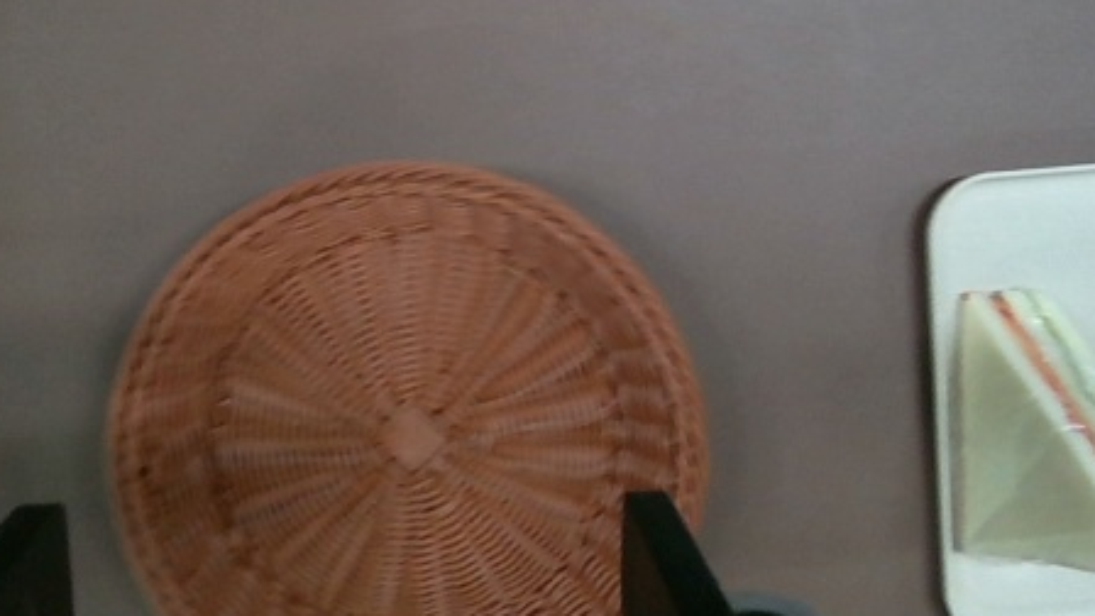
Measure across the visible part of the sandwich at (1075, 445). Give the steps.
True span ~ 12.0 cm
Opposite edges: (1075, 338), (1075, 568)
Apparent span = 568 - 338 = 230 px
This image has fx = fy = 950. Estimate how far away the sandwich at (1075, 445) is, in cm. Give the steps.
Depth = focal length * true span / apparent span = 950 * 12.0 / 230 = 49.6 cm
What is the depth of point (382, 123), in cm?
50.9
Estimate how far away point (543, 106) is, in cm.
51.0
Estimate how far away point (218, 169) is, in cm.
51.0
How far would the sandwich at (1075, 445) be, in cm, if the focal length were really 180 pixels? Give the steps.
Depth = focal length * true span / apparent span = 180 * 12.0 / 230 = 9.4 cm
